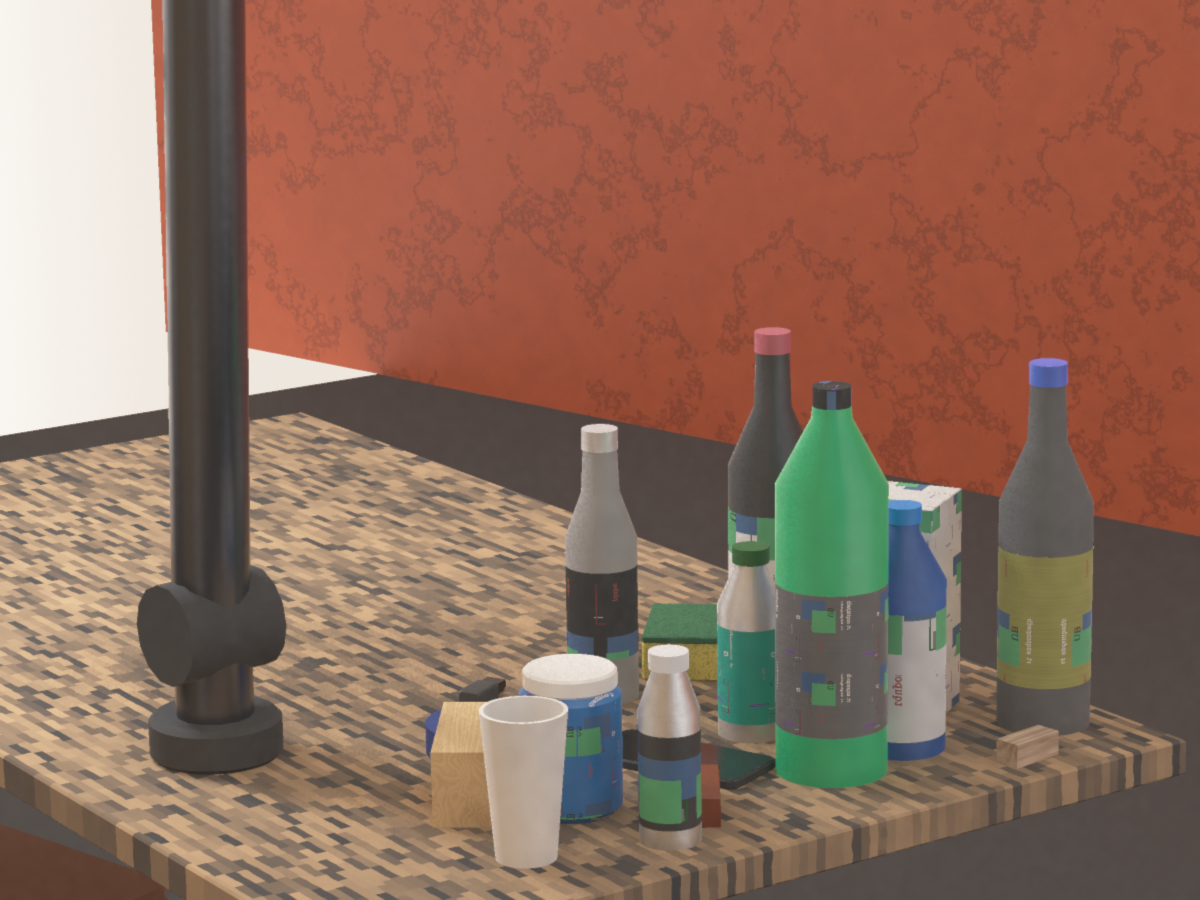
1. What's the z-distance of the cup at (524, 776) from the camera?
Roughly 2.67 meters.
2. Estimate how far the block at (1027, 746) lies from the cup at (524, 776) in the physical scene.
Roughly 0.45 meters.
3. the camera and the bottle at (831, 602) less than 2 meters apart? Reply YES or NO.
NO.
4. distance from camera to the block at (1027, 746)?
Roughly 2.89 meters.
5. the depth at the spot at pixel (593, 557)?
Roughly 3.02 meters.
6. How far is the spot at pixel (718, 695) from me, looking through this camera?
Roughly 2.97 meters.
7. Depth to the spot at pixel (1024, 597), please.
Roughly 2.94 meters.
8. the camera and the spot at pixel (145, 621) more than 6.8 meters apart? Reply YES or NO.
NO.
